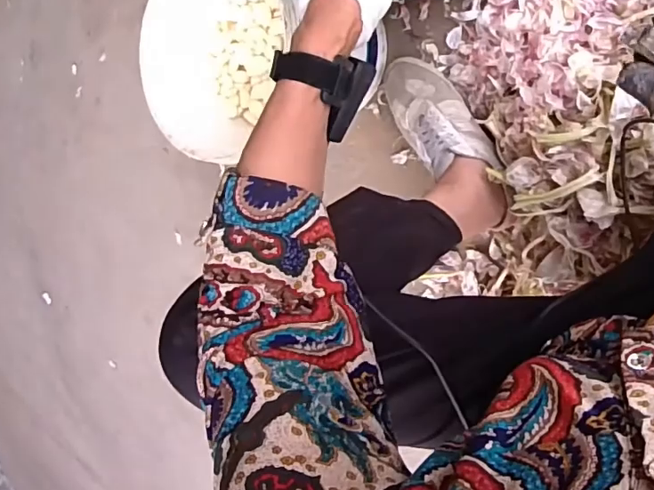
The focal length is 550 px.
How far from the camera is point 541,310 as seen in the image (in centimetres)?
44.6

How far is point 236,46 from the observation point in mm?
746

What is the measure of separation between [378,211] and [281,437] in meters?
0.401

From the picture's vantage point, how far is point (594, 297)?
16.74 inches

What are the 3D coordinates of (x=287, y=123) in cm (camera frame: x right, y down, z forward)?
(-2.9, -8.1, 37.0)

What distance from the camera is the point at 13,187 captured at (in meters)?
1.517

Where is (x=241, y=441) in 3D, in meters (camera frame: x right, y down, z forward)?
(-0.054, 0.108, 0.289)

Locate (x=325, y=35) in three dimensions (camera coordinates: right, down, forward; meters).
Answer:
(-0.006, -0.145, 0.366)

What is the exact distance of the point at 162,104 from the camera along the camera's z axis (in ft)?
2.313

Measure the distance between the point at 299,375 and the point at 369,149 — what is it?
54.1cm

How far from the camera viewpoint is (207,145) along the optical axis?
0.712 metres

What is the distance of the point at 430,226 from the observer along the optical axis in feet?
2.037

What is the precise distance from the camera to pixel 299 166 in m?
0.373

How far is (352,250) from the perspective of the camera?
619 mm
